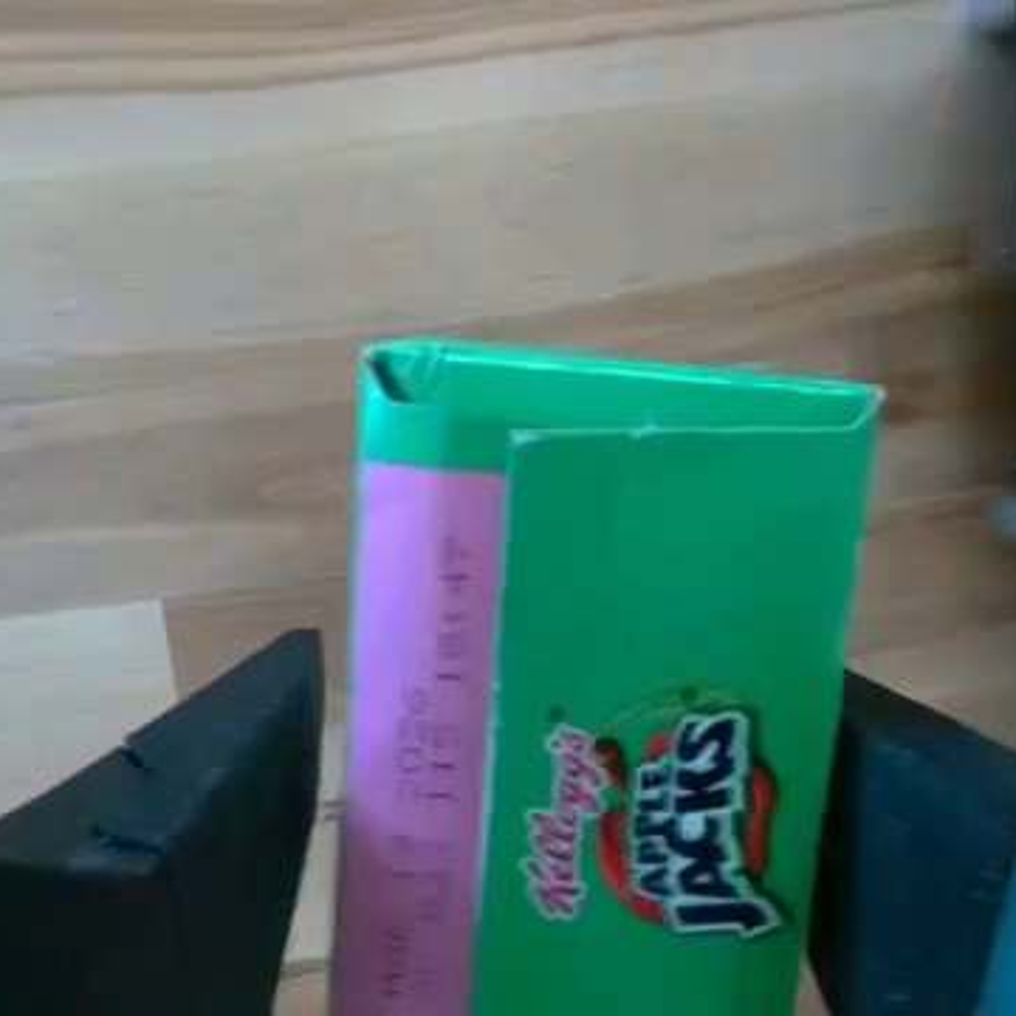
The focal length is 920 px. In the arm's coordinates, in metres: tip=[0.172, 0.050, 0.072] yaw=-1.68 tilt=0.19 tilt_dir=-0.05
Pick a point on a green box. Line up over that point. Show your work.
Green box: at (667, 704)
Where the gripper would land: (542, 665)
Offset right in the picture ≈ 0.006 m
Offset up in the picture ≈ 0.011 m (as if seen from straight overhead; perspective puts the point's pixel below the landing spot)
Picture right, in the arm's axes = (cos(yaw), sin(yaw)) = (cos(-1.68), sin(-1.68)) = (-0.109, -0.994)
Picture up, in the arm's axes = (-sin(yaw), cos(yaw)) = (0.994, -0.109)
Move = offset right × picture right + offset up × picture up = 0.006 × (-0.109, -0.994) + 0.011 × (0.994, -0.109) = (0.010, -0.007) m
Target = tip + move = (0.172, 0.050) + (0.010, -0.007) = (0.182, 0.043) m
Length of the move = √(0.010² + (-0.007)²) = 0.012 m
Lined up to begin with (within 0.02 m)? 0.012 < 0.02, so yes
